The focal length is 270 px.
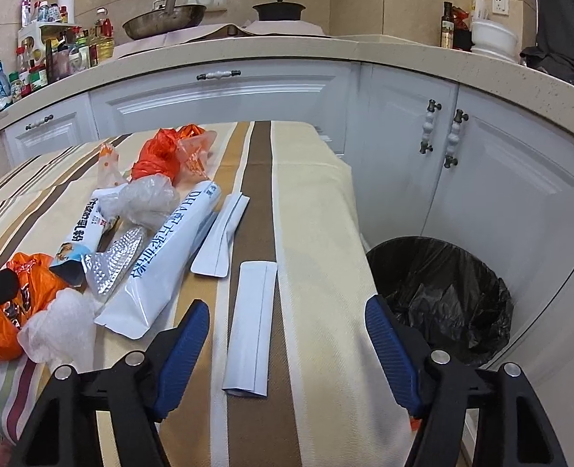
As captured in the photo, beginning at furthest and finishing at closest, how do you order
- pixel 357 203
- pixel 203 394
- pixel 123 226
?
1. pixel 357 203
2. pixel 123 226
3. pixel 203 394

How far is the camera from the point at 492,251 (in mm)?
381

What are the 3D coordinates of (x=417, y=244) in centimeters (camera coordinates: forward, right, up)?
(47.6, 24.9, -2.0)

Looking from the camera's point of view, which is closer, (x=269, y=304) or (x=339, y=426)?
(x=339, y=426)

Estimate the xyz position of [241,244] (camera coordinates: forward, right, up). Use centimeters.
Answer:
(19.2, -3.2, -0.8)

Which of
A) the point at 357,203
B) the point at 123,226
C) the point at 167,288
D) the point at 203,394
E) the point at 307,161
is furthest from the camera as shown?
the point at 357,203

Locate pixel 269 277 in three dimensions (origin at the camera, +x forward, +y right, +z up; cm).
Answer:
(16.6, -1.1, -2.7)

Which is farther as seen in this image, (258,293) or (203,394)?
(258,293)

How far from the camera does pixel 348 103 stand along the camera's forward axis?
0.77m

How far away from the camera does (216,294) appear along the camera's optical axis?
0.511ft

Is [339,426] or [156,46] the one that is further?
[156,46]

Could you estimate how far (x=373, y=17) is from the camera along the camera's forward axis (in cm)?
69.7

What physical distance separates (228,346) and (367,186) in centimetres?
77.5

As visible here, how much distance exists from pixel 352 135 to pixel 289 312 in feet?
2.61

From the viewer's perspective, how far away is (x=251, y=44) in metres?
0.59

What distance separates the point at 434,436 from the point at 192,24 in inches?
42.49

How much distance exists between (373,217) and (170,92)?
0.71 m

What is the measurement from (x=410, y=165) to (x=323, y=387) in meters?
0.60

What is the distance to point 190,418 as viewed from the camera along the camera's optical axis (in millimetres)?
96

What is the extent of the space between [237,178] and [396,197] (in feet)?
1.73

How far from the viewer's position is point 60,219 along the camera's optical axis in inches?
8.79

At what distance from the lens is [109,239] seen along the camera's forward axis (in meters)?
0.20

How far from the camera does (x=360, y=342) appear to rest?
0.427 feet
